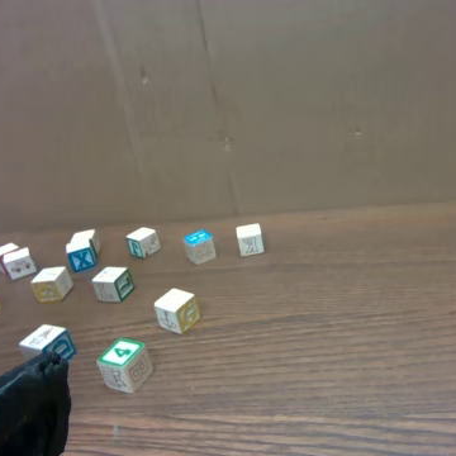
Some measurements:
jaw tips to the white teal-sided wooden cube at (124, 361) forward along the gripper's pointing direction = 19 centimeters
the white teal-sided wooden cube at (124, 361) sideways distance from gripper = left by 13 centimeters
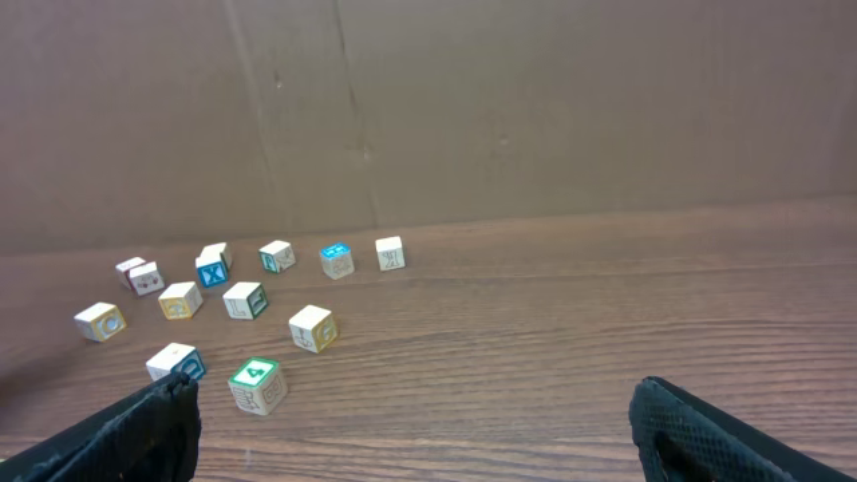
jaw tips to the white block at (314, 328) forward along the gripper's pointing direction = 25 centimeters
the white block at (314, 328) sideways distance from gripper = left by 10 centimeters
